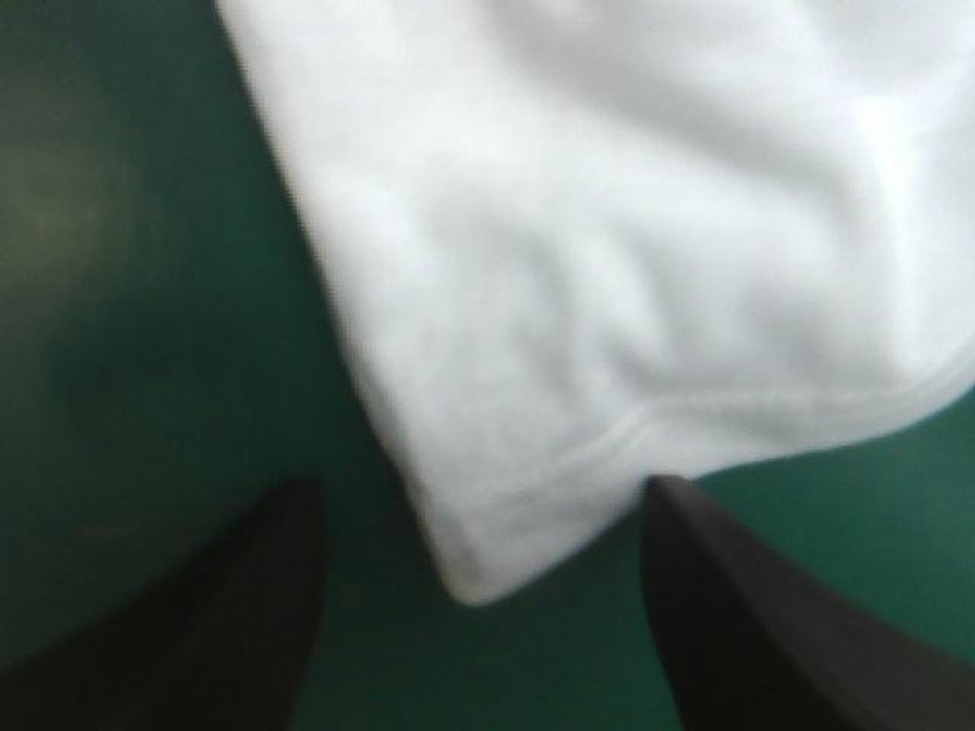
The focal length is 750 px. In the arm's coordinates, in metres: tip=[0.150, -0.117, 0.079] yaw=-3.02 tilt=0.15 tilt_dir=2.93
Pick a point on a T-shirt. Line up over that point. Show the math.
T-shirt: at (610, 227)
Where the gripper would land: (489, 519)
Error right in the image: about 0.019 m
Error up in the image: about 0.047 m
Image right, in the arm's axes = (cos(yaw), sin(yaw)) = (cos(-3.02), sin(-3.02)) = (-0.993, -0.121)
Image up, in the arm's axes = (-sin(yaw), cos(yaw)) = (0.121, -0.993)
Move = error right * image right + error up * image up = 0.019 * (-0.993, -0.121) + 0.047 * (0.121, -0.993) = (-0.013, -0.049) m
Target = tip + move = (0.150, -0.117) + (-0.013, -0.049) = (0.137, -0.166) m
Length of the move = sqrt((-0.013)^2 + (-0.049)^2) = 0.051 m
Lined up before the move (within 0.02 m)? 0.051 >= 0.02, so no
